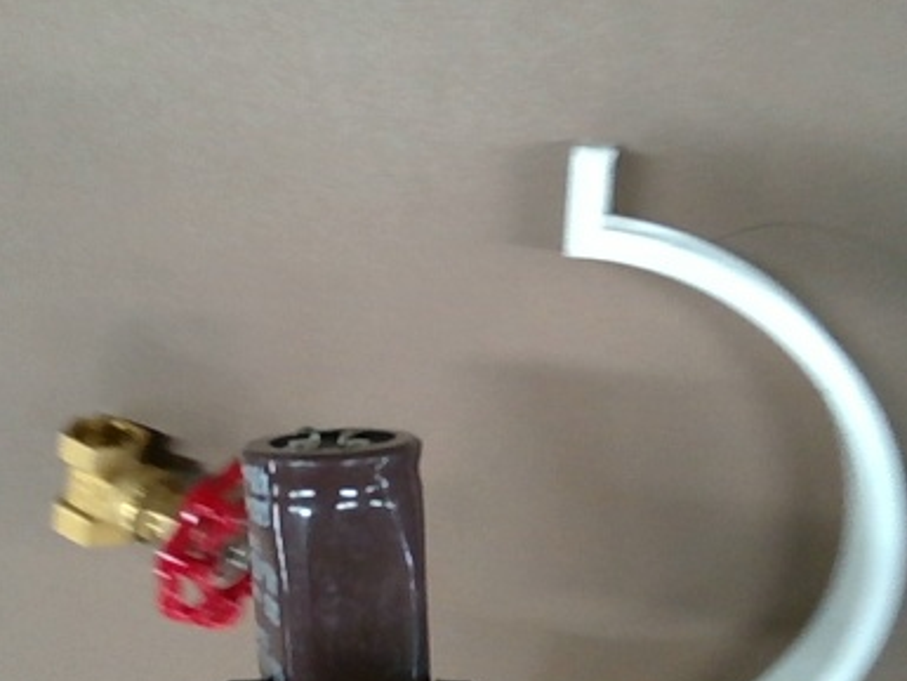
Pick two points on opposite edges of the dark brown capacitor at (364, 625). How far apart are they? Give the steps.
Physical size ≈ 2.6 cm
Opposite edges: (259, 630), (424, 623)
Apparent size = sqrt((424 - 259)^2 + (630 - 623)^2) = 165 px
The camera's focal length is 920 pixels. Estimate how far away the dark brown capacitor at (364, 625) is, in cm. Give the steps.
Depth = focal length * physical size / apparent size = 920 * 2.6 / 165 = 14.5 cm
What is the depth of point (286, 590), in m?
0.140
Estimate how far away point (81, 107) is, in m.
0.263
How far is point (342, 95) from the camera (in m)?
0.244
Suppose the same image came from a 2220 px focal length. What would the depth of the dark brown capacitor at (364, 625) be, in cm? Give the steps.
Depth = focal length * physical size / apparent size = 2220 * 2.6 / 165 = 35.0 cm
